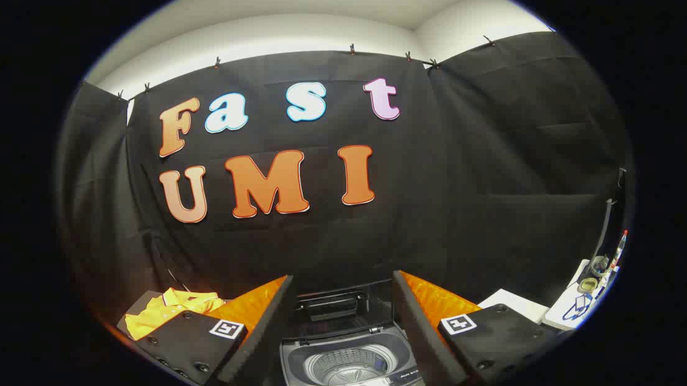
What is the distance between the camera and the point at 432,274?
Approx. 103.7 cm.

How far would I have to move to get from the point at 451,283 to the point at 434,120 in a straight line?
Approx. 111.3 cm.

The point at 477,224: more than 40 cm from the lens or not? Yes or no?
Yes.

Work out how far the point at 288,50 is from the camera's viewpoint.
Approx. 85.0 cm.

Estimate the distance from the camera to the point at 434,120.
Approx. 98.9 cm.

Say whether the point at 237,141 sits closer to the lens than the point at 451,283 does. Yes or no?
Yes.

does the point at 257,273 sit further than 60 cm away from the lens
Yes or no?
Yes.

